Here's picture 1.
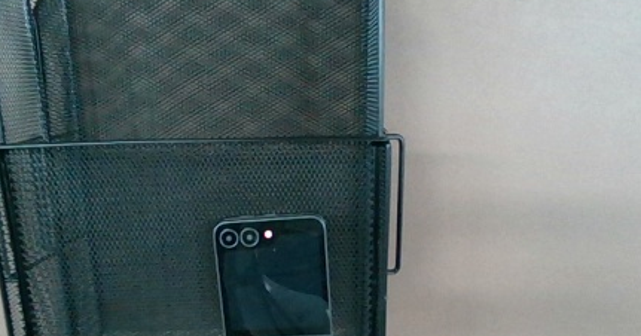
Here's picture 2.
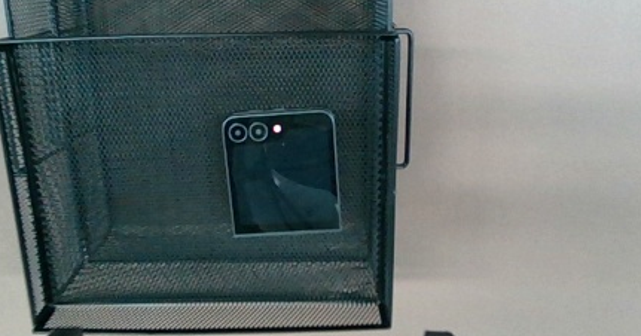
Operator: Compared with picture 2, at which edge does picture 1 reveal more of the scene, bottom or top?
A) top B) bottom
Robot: A)
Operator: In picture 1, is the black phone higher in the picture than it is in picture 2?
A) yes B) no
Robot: B)
